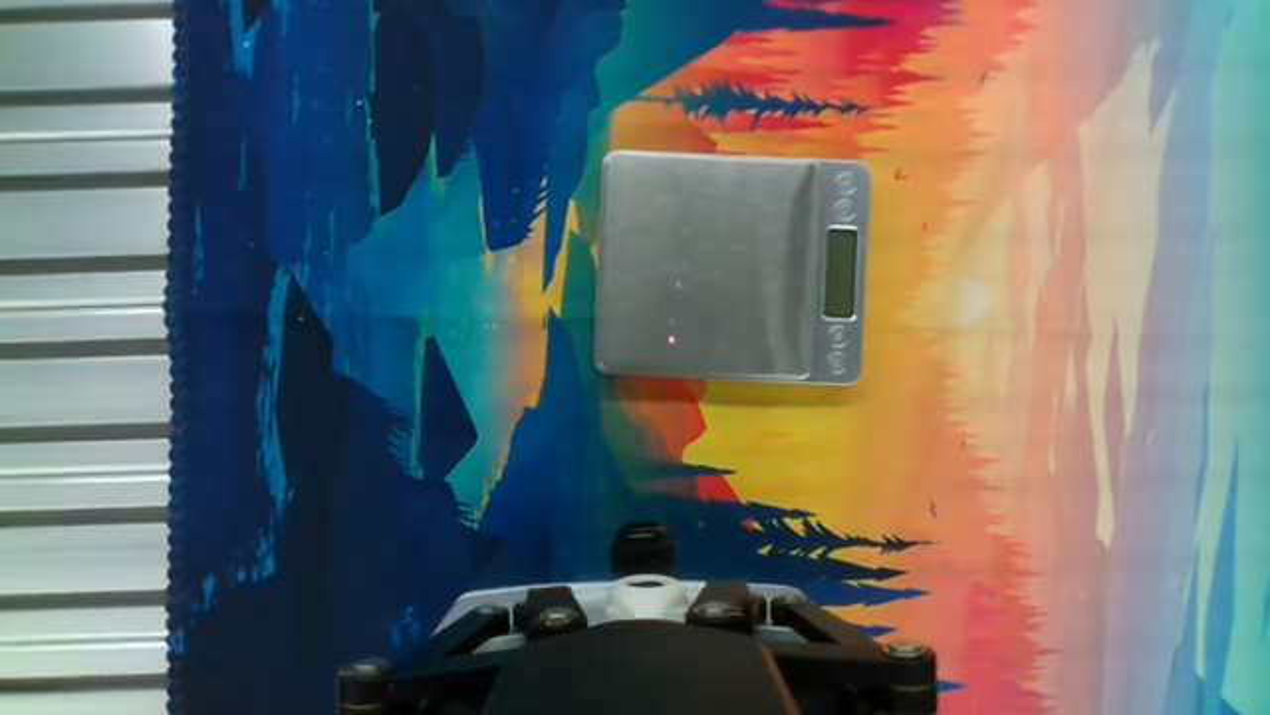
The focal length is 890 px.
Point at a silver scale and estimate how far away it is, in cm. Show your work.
Position in the image: (735, 231)
Opposite edges: (598, 261), (863, 274)
Apparent span = √((863 - 598)² + (274 - 261)²) = 265 px
Physical span ≈ 11.5 cm
Distance = focal length × physical span / apparent span = 890 × 11.5 / 265 = 38.6 cm
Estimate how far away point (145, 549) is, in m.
0.39
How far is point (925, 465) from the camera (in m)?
0.40
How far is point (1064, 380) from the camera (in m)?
0.40
